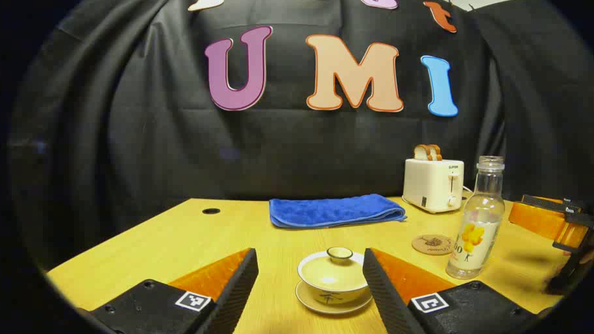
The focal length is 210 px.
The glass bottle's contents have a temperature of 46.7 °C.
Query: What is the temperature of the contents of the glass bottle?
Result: The temperature of the bottle's contents is 46.7 °C.
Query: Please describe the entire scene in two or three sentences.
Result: A light wooden table stands before a black cloth backdrop decorated with large colorful letters. On the table are a pale lidded bowl on a saucer, a folded blue cloth, a white toaster with bread, a round brown coaster and a clear glass bottle. Black and orange gripper fingers extend into view from the bottom of the image.
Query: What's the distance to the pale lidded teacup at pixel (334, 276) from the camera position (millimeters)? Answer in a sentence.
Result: The pale lidded teacup at pixel (334, 276) has a depth from the camera of 168 mm.
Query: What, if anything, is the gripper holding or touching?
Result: Nothing that can be clearly seen.
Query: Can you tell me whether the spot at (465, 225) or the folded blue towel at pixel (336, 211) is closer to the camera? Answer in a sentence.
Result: Comparing how far the spot at (465, 225) and the folded blue towel at pixel (336, 211) are from the camera, the nearer is the spot at (465, 225).
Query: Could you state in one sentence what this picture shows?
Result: The picture shows a two-fingered gripper facing a wooden table set with several household items in front of a black cloth backdrop.
